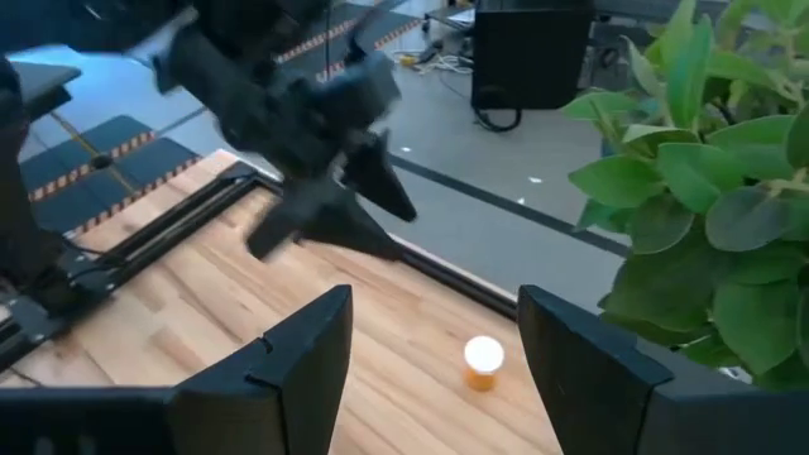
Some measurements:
1. Does the round white cap at x=484, y=354 surpass 0.081 meters in width?
(a) Yes (b) No
(b) No
2. Tell me the distance from the viewpoint to the round white cap at x=484, y=354.
(a) 0.283 meters (b) 0.475 meters (c) 0.169 meters (d) 0.798 meters
(b) 0.475 meters
